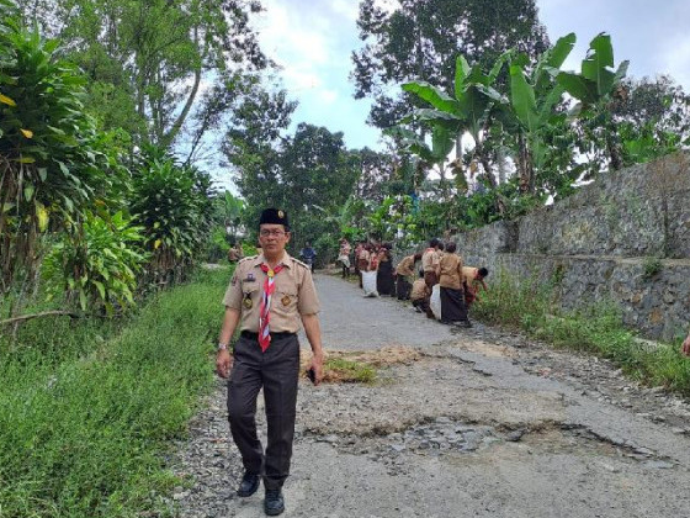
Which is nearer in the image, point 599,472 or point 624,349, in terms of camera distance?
point 599,472

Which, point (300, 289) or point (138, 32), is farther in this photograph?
point (138, 32)

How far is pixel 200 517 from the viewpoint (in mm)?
3058

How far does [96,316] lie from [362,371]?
11.3ft

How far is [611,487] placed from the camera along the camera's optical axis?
3.47 m

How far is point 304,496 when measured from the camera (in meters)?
3.36

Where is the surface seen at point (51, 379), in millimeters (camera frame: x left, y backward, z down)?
(2079, -4015, 849)

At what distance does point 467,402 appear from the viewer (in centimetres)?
529

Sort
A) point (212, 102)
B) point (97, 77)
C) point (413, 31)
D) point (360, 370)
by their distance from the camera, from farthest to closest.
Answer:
point (413, 31) → point (212, 102) → point (97, 77) → point (360, 370)

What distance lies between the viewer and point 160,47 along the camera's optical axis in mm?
16231

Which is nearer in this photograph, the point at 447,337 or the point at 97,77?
the point at 447,337

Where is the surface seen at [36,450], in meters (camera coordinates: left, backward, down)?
(1.56, -2.87, 0.97)

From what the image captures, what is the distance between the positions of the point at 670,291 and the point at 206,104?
60.3 feet

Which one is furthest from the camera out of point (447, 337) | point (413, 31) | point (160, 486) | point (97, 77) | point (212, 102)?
point (413, 31)

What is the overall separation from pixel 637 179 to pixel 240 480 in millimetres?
8193

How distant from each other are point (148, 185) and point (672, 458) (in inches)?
343

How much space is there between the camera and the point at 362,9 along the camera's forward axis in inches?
1151

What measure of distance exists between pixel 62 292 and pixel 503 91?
20.3 metres

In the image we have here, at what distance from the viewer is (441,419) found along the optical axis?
478 centimetres

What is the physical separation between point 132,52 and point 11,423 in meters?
15.5

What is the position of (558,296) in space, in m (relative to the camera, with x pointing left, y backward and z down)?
(-3.80, -10.33, 0.67)

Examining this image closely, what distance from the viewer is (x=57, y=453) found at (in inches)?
114

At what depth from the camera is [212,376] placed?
19.3 feet
